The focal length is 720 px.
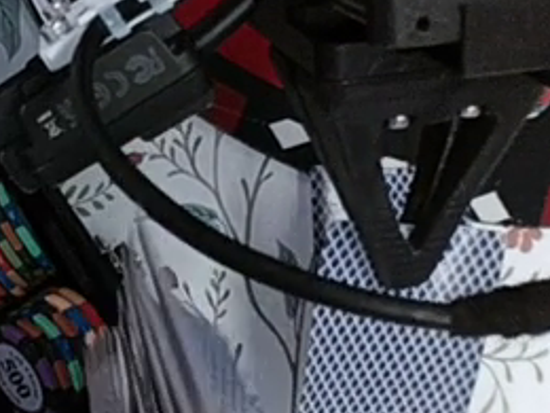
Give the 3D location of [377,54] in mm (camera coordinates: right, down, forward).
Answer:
(24, -35, 164)

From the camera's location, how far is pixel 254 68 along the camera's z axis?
28.8 cm

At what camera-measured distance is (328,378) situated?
0.238 meters

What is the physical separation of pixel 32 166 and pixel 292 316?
134mm

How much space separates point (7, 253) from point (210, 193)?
0.083m

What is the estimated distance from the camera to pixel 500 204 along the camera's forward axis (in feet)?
0.905

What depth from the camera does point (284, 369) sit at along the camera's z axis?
0.848 ft

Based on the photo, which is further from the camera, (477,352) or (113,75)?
(477,352)

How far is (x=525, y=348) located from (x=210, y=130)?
0.149 meters

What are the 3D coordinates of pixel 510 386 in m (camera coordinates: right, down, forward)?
(0.091, 0.067, 0.260)

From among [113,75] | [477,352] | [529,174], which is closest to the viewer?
[113,75]

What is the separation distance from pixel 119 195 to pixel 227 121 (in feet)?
0.168

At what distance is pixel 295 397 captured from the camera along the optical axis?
0.840 feet

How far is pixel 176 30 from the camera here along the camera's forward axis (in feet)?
0.513

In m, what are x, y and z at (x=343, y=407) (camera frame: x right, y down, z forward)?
(0.024, 0.068, 0.239)

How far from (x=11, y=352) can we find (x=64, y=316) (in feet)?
0.080

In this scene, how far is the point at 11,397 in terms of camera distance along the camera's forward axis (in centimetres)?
23.7

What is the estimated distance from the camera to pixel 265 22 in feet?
0.660

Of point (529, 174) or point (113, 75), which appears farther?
point (529, 174)

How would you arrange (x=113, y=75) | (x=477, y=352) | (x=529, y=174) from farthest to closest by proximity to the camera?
(x=529, y=174) → (x=477, y=352) → (x=113, y=75)

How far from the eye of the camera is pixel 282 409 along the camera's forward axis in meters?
0.254

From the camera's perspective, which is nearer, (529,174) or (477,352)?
(477,352)
